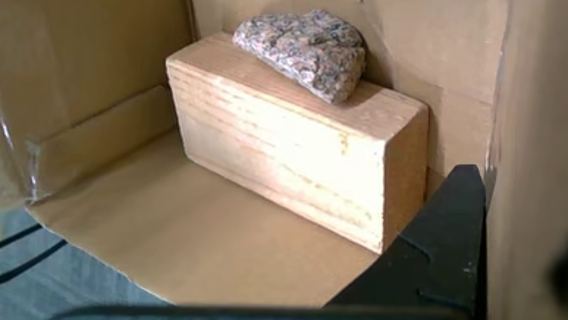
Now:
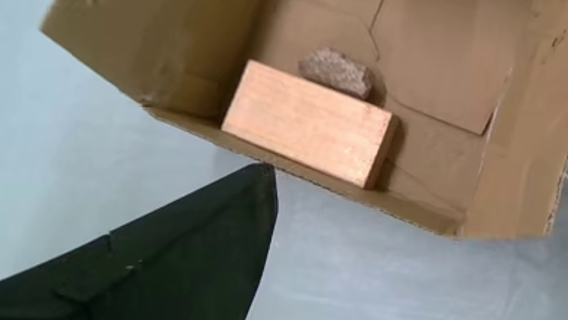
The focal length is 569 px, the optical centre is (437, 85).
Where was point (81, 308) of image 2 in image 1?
on the gripper
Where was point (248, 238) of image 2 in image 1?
on the gripper
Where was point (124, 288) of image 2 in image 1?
on the gripper
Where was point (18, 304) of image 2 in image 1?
on the gripper
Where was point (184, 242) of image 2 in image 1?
on the gripper
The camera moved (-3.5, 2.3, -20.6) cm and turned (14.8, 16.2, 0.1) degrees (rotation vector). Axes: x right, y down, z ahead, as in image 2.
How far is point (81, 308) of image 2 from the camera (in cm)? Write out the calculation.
Match in image 1: it moves with the camera, so can't triangulate
Estimated depth ≈ 5.6 cm
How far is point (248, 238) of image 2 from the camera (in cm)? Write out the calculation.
Match in image 1: it moves with the camera, so can't triangulate
Estimated depth ≈ 9.3 cm
